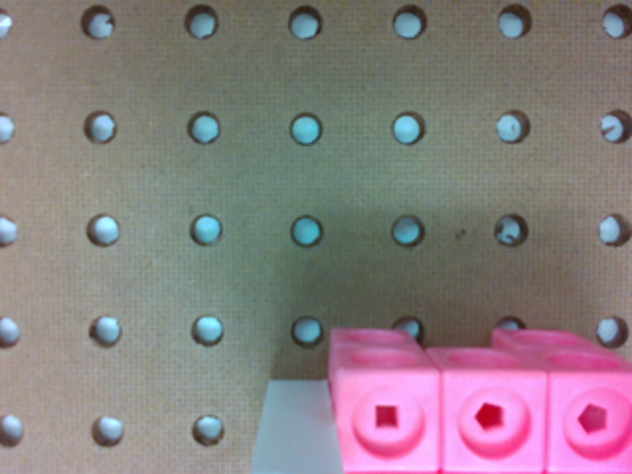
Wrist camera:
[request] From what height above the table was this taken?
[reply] About 15.0 cm
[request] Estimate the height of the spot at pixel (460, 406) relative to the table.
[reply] About 3.8 cm
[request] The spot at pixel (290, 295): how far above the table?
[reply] About 0.0 cm
